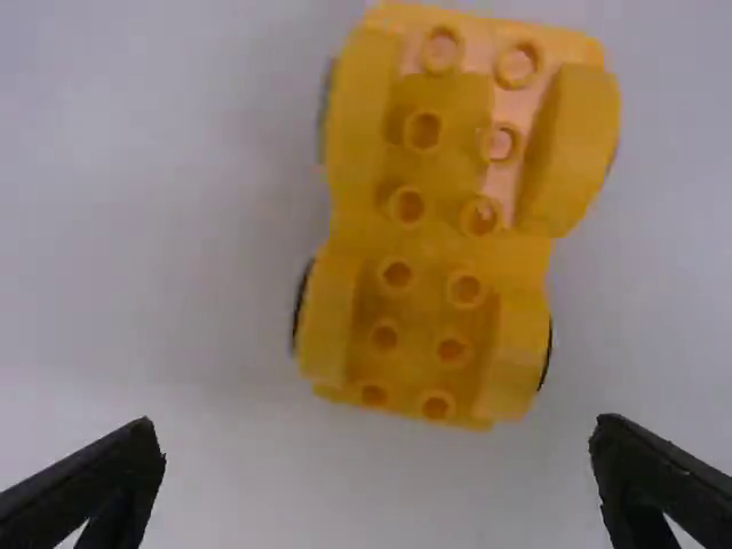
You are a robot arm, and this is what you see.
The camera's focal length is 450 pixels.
Which is nearer in depth, the spot at (294,22) or the spot at (101,448)?
1. the spot at (294,22) 2. the spot at (101,448)
2. the spot at (101,448)
What is the depth value of the spot at (254,30)?
1. 59 mm 2. 110 mm
2. 110 mm
How far is the spot at (233,41) from me, looking through this camera?
1. 111 mm 2. 51 mm 3. 11 mm 4. 23 mm
1. 111 mm
The spot at (168,104): more than 300 mm from the lens or not?
1. Yes 2. No
2. No
What's the distance to the spot at (334,359) from the camera position?
1. 43 mm 2. 95 mm
2. 95 mm
At what distance from the camera does the spot at (693,381) appear?
1. 229 mm 2. 408 mm 3. 129 mm
3. 129 mm
